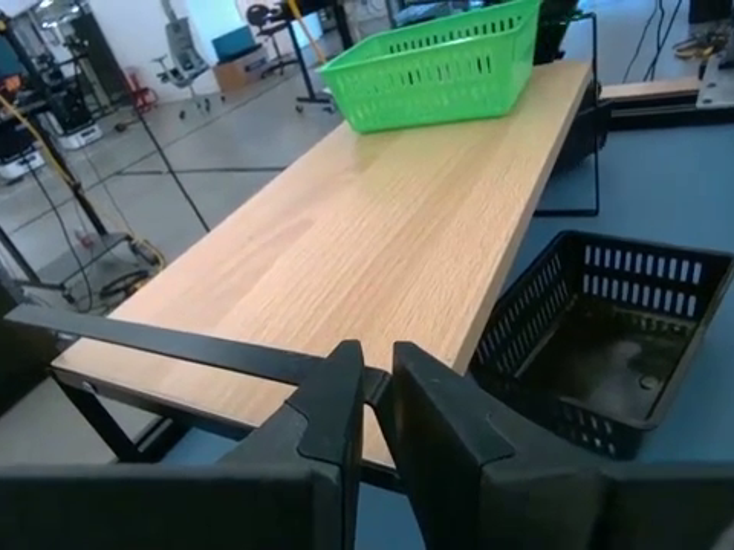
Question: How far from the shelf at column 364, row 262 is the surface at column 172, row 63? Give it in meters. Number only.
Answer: 5.547

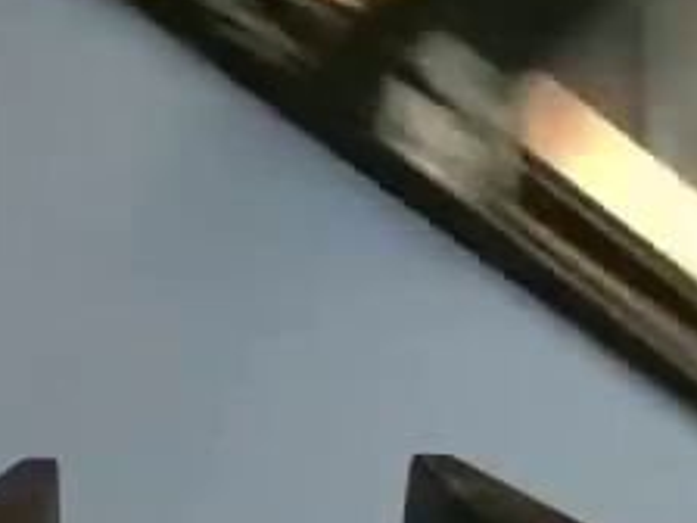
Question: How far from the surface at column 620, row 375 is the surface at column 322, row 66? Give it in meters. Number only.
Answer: 0.217

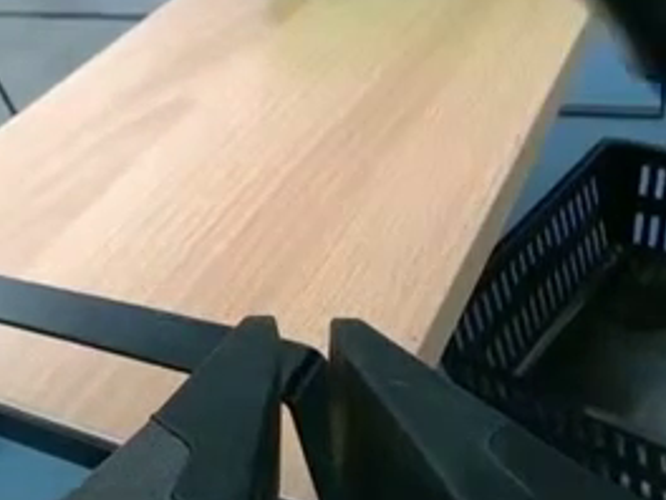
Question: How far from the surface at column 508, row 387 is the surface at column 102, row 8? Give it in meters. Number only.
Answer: 3.350

